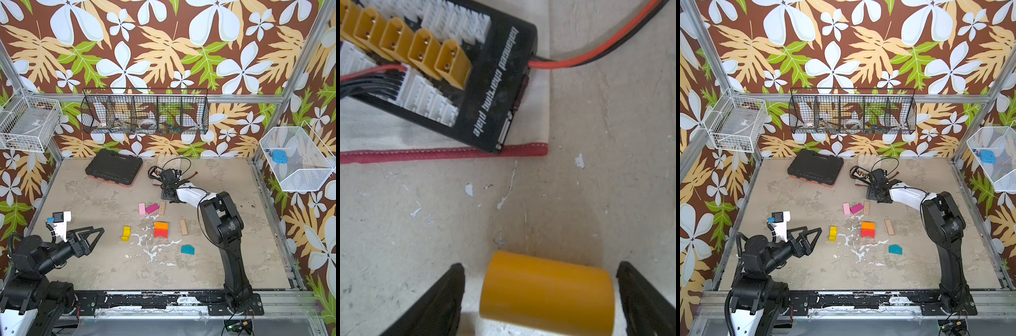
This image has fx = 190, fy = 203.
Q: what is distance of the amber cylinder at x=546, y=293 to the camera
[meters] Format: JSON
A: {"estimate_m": 0.089}
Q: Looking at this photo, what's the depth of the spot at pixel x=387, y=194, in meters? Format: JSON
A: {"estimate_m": 0.138}
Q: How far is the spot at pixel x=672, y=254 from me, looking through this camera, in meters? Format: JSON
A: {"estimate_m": 0.095}
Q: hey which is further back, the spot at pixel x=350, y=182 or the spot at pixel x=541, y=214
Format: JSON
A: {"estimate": "spot at pixel x=350, y=182"}
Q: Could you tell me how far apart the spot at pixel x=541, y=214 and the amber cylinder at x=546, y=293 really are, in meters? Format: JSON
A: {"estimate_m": 0.039}
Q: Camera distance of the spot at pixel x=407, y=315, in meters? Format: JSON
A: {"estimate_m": 0.072}
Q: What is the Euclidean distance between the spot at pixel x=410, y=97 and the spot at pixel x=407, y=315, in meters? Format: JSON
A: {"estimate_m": 0.091}
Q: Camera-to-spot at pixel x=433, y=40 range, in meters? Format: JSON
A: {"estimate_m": 0.097}
